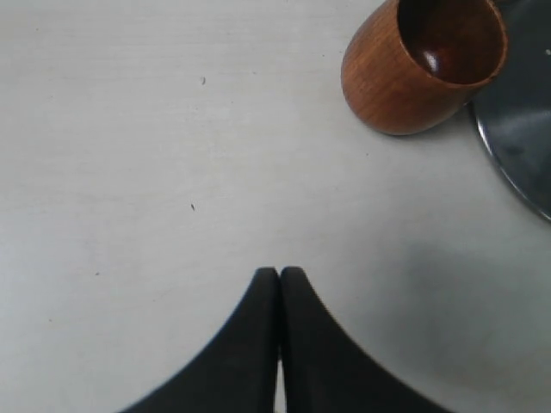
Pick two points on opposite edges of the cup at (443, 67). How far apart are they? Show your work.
Actual size: about 8.5 cm
Opposite edges: (342, 67), (501, 67)
Apparent size = 501 - 342 = 159 px
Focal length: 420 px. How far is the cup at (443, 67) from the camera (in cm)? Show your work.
Depth = focal length * actual size / apparent size = 420 * 8.5 / 159 = 22.5 cm
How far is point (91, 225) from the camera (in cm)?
22.7
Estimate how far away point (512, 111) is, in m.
0.299
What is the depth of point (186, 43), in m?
0.263
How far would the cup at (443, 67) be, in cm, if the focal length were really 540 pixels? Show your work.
Depth = focal length * actual size / apparent size = 540 * 8.5 / 159 = 28.9 cm
